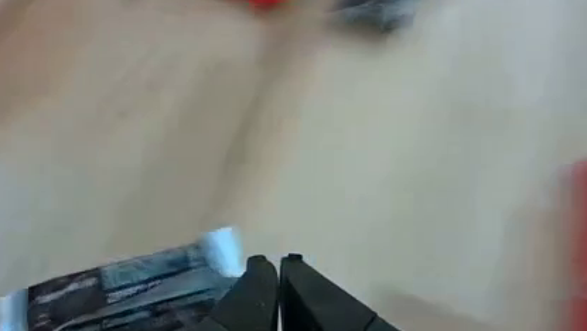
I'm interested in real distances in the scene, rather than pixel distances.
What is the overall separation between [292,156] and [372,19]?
70 mm

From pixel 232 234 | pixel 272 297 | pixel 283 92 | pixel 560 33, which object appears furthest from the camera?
pixel 560 33

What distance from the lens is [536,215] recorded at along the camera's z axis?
174mm

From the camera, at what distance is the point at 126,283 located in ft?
0.43

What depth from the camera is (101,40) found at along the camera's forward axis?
180 millimetres

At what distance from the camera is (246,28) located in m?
0.19

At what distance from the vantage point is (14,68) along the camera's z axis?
0.17 metres

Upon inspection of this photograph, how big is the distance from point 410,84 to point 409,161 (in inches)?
1.39

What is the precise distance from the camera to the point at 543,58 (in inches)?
8.21

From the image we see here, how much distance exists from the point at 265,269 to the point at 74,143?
10.0 cm

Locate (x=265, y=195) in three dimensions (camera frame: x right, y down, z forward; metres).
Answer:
(-0.010, 0.011, 0.161)

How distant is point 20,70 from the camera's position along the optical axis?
0.17 metres

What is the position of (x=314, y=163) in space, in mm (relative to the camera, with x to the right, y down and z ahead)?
(7, -1, 170)

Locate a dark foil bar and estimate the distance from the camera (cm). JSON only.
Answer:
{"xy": [119, 297], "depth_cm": 12.9}

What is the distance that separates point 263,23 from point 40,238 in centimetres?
12.2

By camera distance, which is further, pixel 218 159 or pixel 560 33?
pixel 560 33

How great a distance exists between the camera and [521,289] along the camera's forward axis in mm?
160

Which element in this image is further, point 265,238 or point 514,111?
point 514,111
